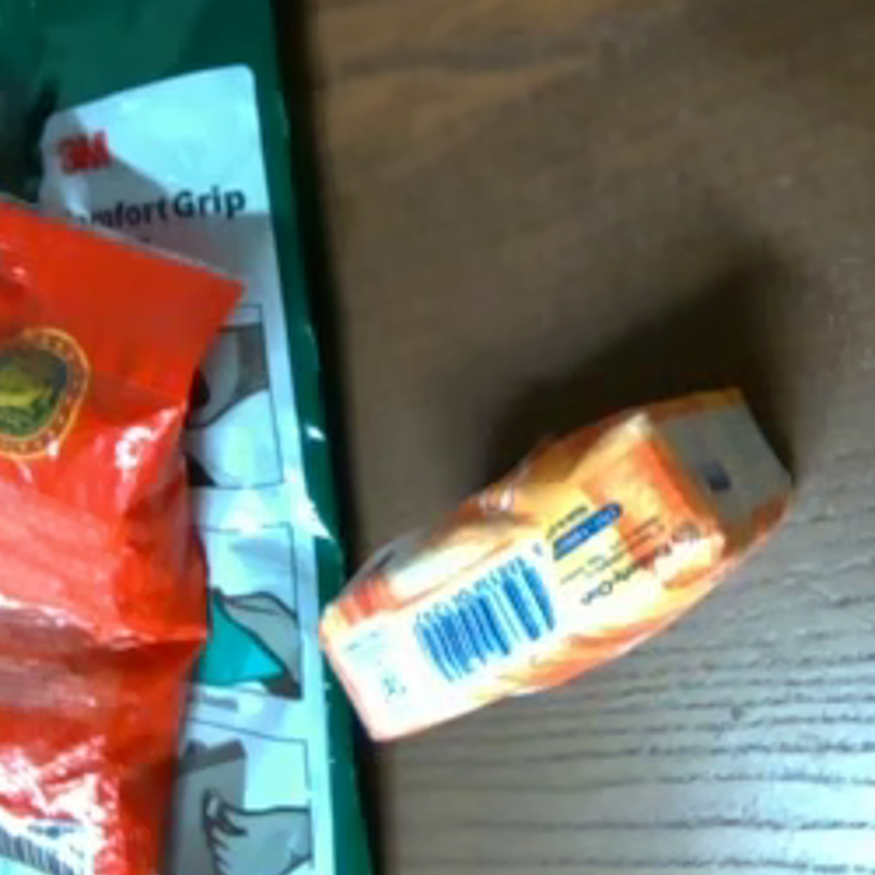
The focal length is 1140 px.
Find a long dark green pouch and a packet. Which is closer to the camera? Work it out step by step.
Long dark green pouch: at (71, 57), depth: about 25.3 cm
Packet: at (593, 544), depth: about 17.0 cm
Compare the depths: 17.0 < 25.3
Answer: packet
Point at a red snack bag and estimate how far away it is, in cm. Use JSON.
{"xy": [1, 334], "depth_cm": 22.3}
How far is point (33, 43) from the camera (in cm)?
25.9
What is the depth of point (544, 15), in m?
0.217
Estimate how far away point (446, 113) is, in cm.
22.9
